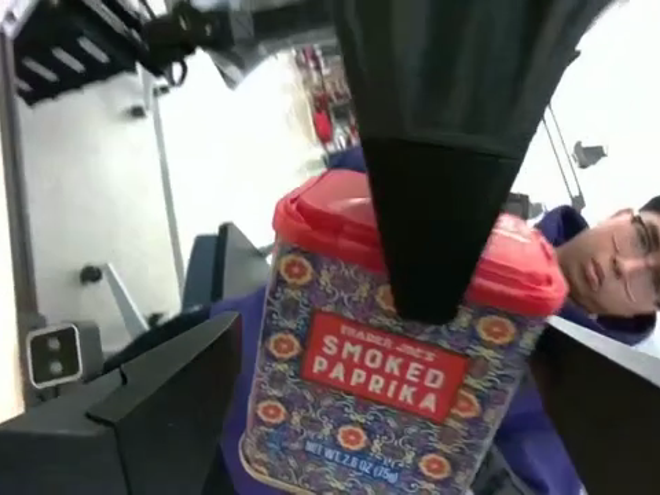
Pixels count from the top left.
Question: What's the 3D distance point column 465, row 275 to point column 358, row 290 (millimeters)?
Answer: 23 millimetres

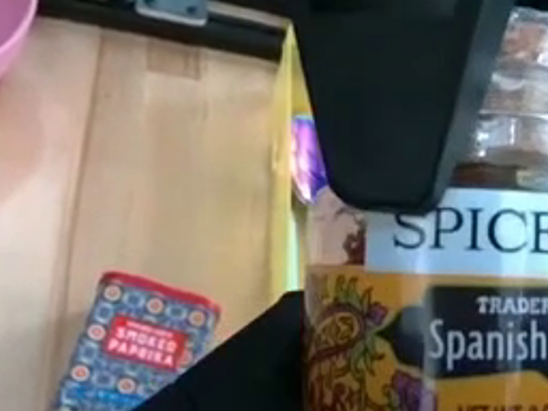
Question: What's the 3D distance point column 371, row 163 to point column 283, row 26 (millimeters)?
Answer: 517 millimetres

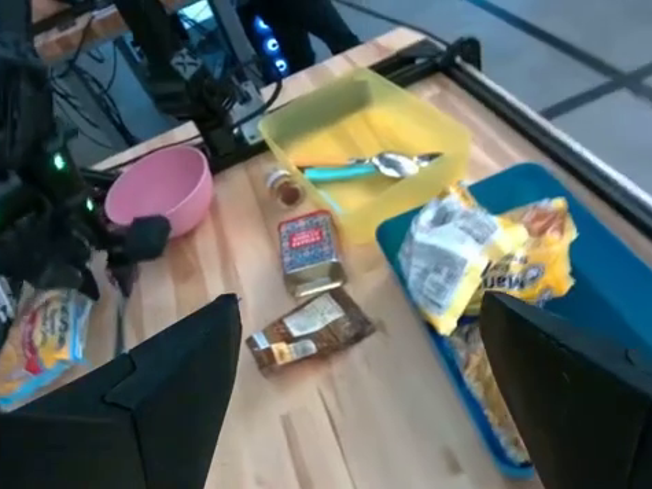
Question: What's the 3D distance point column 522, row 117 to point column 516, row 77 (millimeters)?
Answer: 1621 millimetres

